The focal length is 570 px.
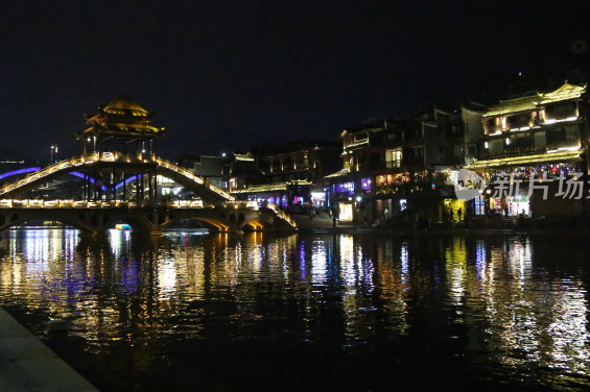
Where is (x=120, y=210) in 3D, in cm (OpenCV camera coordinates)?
(-1966, 159, 6302)

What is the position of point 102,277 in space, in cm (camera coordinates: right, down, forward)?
(-768, 328, 2237)

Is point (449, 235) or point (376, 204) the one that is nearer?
point (449, 235)

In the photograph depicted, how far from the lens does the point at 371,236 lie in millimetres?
55025

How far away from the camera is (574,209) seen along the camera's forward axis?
54238 mm

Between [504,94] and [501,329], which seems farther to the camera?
[504,94]

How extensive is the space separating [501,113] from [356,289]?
48.1 metres

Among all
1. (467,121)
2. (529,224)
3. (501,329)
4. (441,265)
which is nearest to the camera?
(501,329)

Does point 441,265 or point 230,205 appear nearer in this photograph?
point 441,265

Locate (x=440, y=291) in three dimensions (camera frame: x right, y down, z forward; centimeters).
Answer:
(446, 294, 1774)

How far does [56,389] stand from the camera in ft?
22.4

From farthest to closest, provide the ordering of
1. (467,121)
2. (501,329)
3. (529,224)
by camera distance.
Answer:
(467,121), (529,224), (501,329)

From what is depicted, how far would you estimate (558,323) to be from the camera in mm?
12557

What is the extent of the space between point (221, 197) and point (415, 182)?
23.0 m

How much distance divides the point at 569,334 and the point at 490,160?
52482 mm

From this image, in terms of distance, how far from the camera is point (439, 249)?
35690 mm

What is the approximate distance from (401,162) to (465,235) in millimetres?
20135

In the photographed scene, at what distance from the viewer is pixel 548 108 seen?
187 feet

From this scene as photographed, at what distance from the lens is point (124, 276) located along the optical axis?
22797mm

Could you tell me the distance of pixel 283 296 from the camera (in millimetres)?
17158

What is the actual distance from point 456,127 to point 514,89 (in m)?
9.88

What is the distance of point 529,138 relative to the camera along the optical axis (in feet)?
193

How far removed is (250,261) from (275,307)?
14.9 metres
